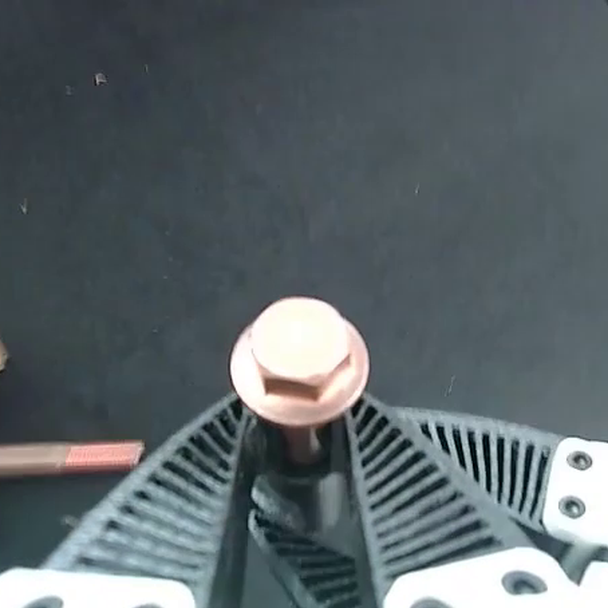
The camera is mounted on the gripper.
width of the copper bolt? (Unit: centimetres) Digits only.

2

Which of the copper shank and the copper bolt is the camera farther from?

copper shank

